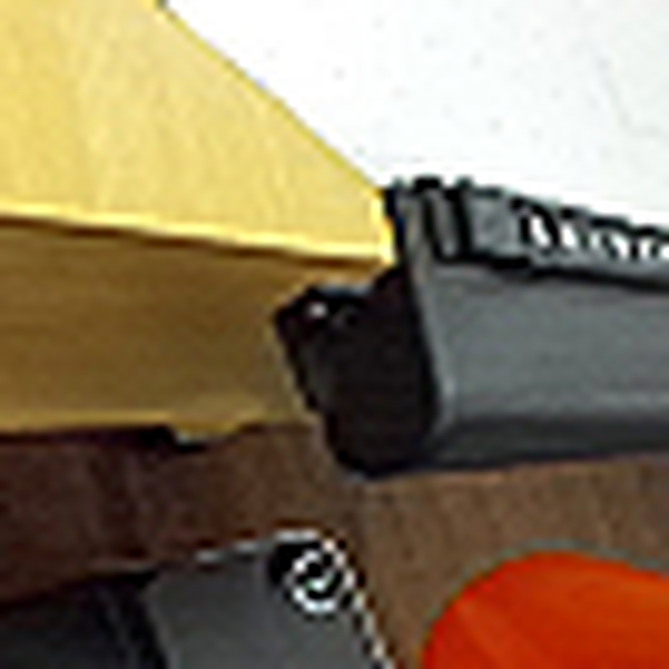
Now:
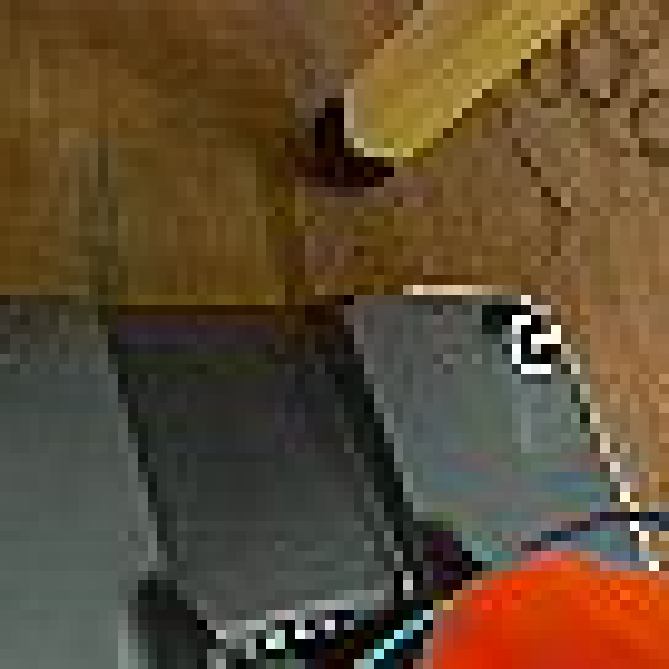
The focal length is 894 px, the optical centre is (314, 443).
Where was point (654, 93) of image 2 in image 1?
hidden
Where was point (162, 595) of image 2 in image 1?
out of view
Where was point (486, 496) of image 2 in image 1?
out of view
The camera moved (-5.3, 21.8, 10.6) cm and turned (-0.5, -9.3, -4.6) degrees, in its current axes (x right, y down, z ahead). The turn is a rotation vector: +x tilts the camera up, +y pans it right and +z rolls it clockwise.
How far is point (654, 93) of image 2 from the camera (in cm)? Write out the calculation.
Same point in image 1: hidden, so can't triangulate
Depth by eye ≈ 115.0 cm
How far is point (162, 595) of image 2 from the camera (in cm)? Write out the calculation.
Same point in image 1: out of view, so can't triangulate
Depth by eye ≈ 49.7 cm
